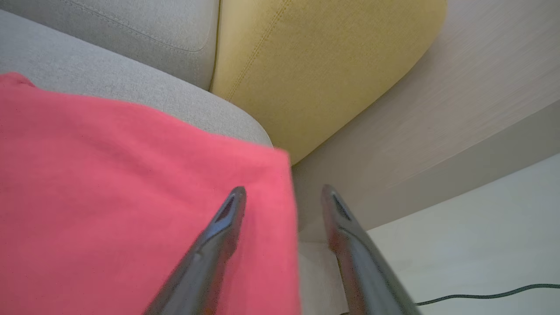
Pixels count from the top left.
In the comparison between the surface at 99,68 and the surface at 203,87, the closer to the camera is the surface at 99,68.
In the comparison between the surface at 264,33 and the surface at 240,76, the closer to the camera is the surface at 264,33.
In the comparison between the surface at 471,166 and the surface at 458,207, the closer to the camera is the surface at 471,166.
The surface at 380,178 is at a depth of 45.3 cm.
